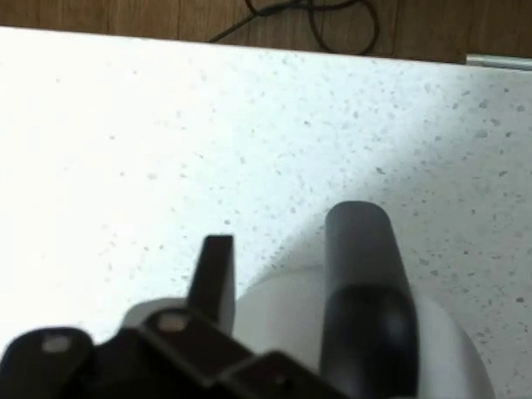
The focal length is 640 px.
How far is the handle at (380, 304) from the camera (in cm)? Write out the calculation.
Actual size ≈ 2.6 cm
Endpoints: (325, 304), (414, 304)
Size in pixels = 414 - 325 = 89 px
Distance from the camera = focal length × actual size / size in pixels = 640 × 2.6 / 89 = 18.7 cm
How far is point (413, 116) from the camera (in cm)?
32.3
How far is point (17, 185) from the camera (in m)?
0.339
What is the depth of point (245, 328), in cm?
27.5
